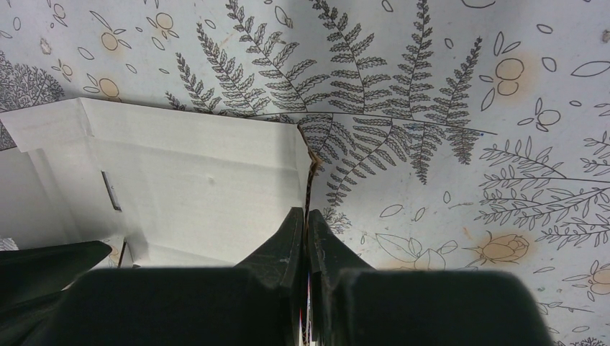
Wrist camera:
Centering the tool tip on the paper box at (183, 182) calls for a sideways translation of 7.0 cm left.
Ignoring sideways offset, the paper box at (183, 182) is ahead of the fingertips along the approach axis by 2.8 cm.
